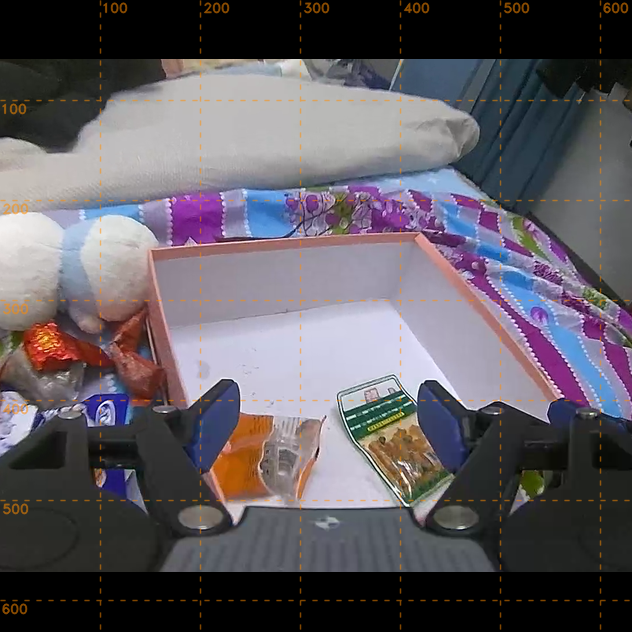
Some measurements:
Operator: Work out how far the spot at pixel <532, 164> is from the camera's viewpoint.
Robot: 213.4 cm.
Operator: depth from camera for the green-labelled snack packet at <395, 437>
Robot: 44.7 cm.
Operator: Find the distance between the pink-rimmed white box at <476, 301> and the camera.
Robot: 47.2 cm.
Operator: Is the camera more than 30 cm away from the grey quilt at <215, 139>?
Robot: Yep.
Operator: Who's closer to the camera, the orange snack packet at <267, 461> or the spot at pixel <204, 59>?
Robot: The orange snack packet at <267, 461>.
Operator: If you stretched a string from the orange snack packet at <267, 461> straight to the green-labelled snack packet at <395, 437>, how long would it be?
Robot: 15.4 cm.
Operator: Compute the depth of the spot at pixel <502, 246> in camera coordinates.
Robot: 80.0 cm.
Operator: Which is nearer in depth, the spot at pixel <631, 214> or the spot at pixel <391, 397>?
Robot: The spot at pixel <391, 397>.
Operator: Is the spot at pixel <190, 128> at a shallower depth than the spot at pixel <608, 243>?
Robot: Yep.
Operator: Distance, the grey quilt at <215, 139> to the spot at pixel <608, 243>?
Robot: 218.1 cm.
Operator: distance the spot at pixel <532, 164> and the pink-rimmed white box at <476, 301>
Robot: 213.0 cm.
